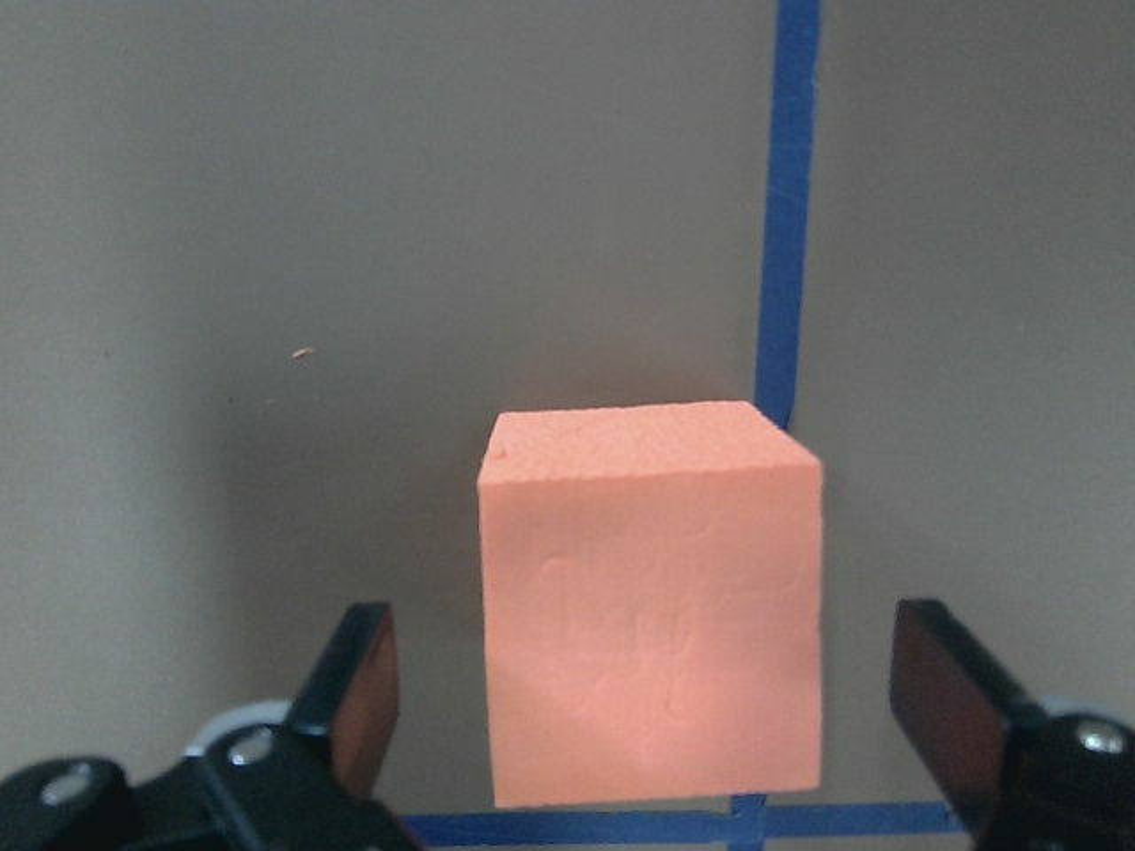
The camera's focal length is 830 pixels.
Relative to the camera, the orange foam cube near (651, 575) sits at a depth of 5.6 inches.
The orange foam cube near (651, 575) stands 2.4 inches high.
